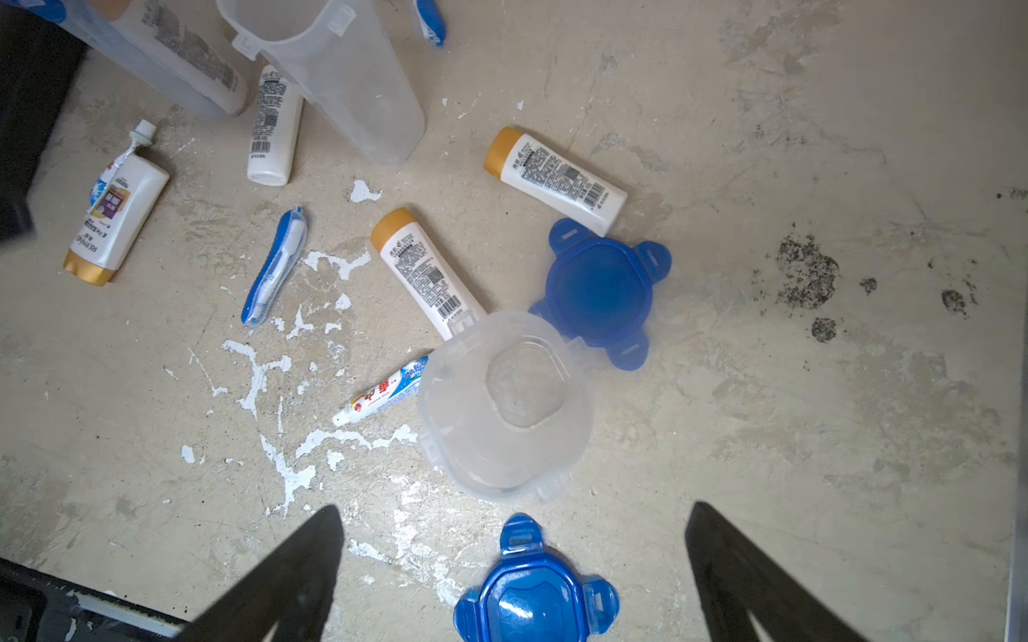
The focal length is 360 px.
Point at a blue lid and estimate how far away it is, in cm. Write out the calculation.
Pixel: (601, 279)
Edges: (546, 280), (650, 308)
Size in pixels = sqrt((650 - 546)**2 + (308 - 280)**2) = 108 px
Real size ~ 8.6 cm
Depth = focal length * real size / size in pixels = 360 * 8.6 / 108 = 28.7 cm
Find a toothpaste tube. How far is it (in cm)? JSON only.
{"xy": [401, 386], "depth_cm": 29.9}
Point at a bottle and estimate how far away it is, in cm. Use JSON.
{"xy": [280, 99], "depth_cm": 32.9}
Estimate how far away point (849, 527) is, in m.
0.269
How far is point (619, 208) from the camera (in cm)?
28.5
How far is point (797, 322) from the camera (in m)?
0.287
